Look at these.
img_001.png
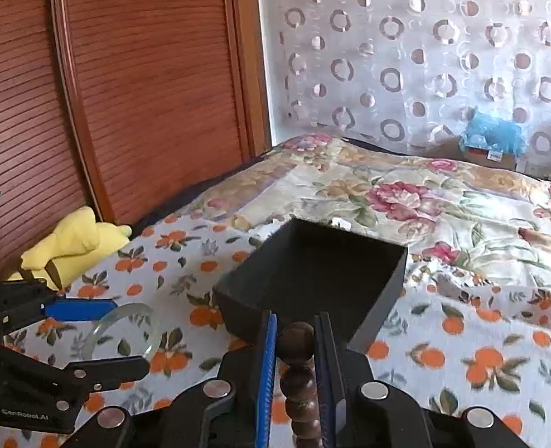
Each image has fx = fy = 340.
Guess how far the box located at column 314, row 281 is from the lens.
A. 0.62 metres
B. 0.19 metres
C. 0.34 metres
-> C
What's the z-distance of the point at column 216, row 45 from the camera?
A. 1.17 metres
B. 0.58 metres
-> A
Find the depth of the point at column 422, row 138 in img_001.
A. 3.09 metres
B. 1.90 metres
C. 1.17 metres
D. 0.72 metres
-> B
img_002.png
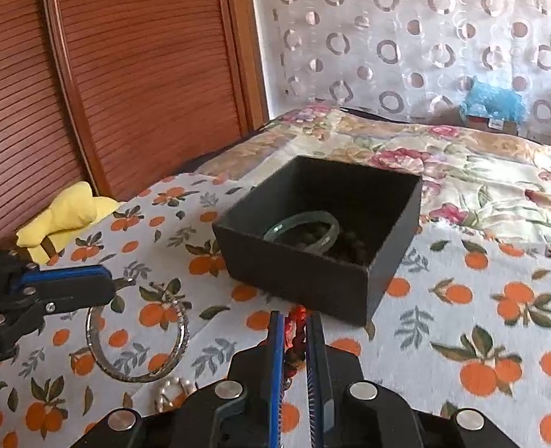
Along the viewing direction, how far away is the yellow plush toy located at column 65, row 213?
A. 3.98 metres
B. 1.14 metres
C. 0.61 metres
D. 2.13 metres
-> C
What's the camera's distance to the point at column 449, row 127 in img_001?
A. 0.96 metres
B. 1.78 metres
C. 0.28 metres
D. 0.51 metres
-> B
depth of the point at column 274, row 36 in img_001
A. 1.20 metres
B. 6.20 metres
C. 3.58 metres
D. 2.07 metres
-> D
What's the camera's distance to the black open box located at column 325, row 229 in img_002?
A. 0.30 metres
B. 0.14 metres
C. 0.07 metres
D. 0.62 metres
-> A
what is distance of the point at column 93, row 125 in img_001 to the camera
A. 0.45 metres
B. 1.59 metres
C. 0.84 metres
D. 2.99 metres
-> C
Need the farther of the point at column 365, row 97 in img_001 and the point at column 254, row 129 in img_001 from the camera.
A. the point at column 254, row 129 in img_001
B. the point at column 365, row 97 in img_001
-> B
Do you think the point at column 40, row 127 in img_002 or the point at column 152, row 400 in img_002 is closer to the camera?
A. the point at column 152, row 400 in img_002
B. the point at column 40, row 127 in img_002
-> A
